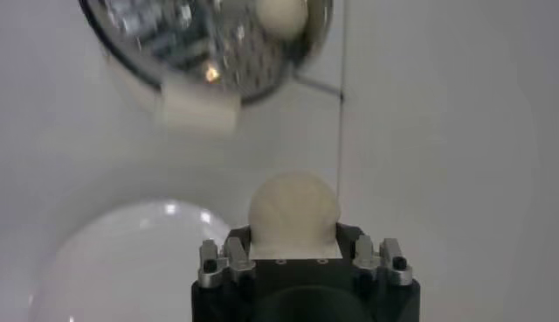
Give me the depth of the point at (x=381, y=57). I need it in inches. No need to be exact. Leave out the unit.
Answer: 22
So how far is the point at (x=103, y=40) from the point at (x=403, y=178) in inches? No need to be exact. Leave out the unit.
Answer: 18
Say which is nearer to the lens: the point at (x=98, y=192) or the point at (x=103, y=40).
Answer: point at (x=103, y=40)
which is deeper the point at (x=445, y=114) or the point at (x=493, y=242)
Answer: point at (x=445, y=114)
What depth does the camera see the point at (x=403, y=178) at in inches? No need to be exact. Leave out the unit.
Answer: 19
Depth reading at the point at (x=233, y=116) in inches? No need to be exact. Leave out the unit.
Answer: 13
